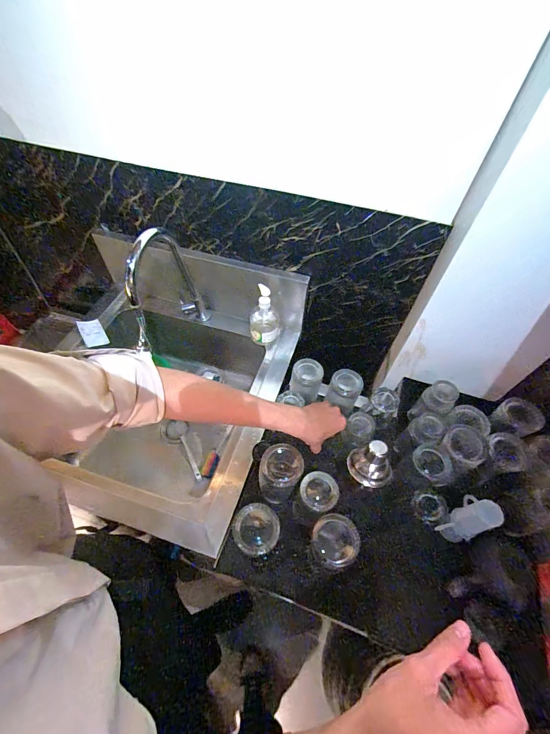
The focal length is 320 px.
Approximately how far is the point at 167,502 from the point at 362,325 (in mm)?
662

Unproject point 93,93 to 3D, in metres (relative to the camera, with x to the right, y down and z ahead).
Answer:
(-0.278, -0.418, 0.499)

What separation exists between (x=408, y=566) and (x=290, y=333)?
609mm

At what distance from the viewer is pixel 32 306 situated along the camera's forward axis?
1156 millimetres

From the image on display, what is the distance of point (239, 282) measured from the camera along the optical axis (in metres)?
0.854

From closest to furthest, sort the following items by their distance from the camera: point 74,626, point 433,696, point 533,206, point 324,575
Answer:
point 433,696 → point 74,626 → point 533,206 → point 324,575

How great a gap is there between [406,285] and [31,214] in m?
1.005

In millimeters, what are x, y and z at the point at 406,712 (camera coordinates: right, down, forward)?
(105, 275, 243)

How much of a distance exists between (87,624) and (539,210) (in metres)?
0.768

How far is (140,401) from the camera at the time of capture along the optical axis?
0.372 meters

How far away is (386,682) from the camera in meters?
0.262

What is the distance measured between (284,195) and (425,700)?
0.762 m

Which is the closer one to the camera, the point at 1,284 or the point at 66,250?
the point at 66,250

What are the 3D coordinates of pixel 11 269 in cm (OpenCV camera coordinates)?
(-87.0, -32.1, 106.3)

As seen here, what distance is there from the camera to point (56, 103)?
610 millimetres

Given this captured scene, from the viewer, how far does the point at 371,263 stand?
0.742m

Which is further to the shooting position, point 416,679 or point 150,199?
point 150,199

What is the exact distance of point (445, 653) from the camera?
26.9cm

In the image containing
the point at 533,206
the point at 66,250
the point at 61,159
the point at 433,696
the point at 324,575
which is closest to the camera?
the point at 433,696

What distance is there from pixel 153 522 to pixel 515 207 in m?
0.840

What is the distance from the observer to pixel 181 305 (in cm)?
92.5

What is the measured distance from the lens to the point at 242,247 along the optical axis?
0.821 metres

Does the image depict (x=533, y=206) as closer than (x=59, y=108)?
Yes
